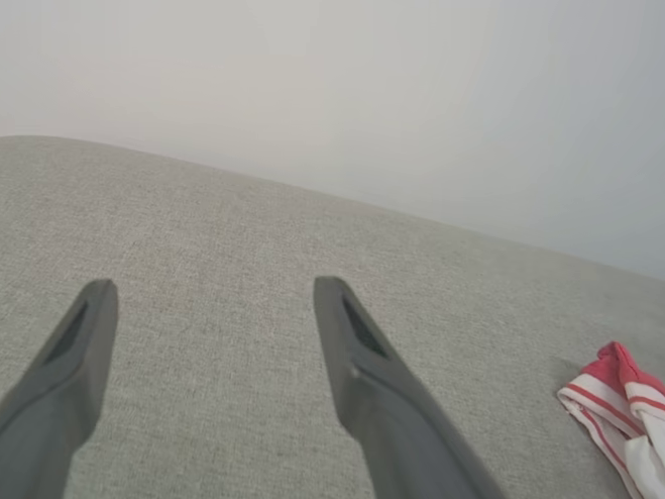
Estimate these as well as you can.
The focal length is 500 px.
Camera-wise, the point at column 356, row 114 or the point at column 201, row 305, which is closer?
point at column 201, row 305
Distance from camera: which is greater, the point at column 75, row 131 or the point at column 224, row 303?
point at column 75, row 131
Any idea how far the point at column 401, row 112 is from the point at column 515, row 317 in m? Just the number.
0.35
Does the point at column 515, row 317 fall at a range of less than 0.76 m from the camera? Write 1 for yes and 0 for no.
1
